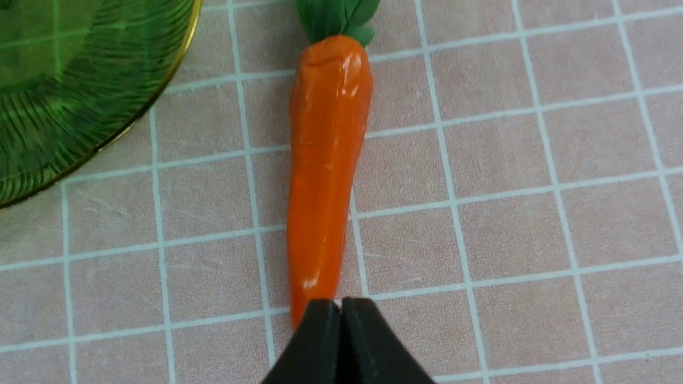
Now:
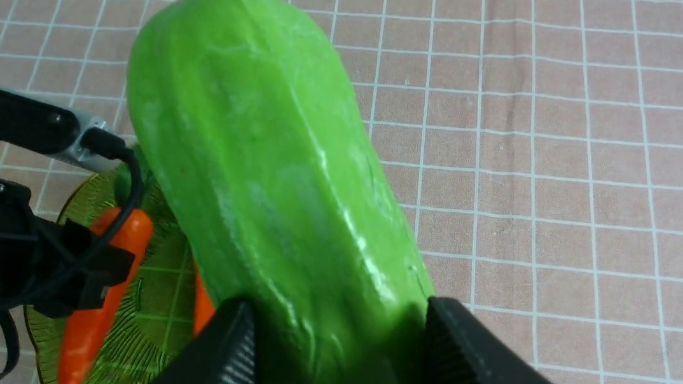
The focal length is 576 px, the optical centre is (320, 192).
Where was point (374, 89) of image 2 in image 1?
out of view
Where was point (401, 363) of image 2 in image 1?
moved
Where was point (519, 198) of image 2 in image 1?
out of view
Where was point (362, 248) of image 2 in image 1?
moved
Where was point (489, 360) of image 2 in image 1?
on the gripper
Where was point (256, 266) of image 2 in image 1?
moved
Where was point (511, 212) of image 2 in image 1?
out of view
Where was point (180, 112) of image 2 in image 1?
out of view
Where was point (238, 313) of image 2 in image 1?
on the gripper
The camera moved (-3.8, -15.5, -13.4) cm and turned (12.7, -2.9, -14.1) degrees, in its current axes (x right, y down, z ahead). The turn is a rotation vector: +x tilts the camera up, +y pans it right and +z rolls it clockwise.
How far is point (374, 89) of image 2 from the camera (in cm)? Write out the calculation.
Same point in image 1: out of view, so can't triangulate
Depth by eye ≈ 52.9 cm
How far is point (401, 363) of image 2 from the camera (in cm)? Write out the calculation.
Same point in image 1: it moved, so can't triangulate
Depth by eye ≈ 10.6 cm
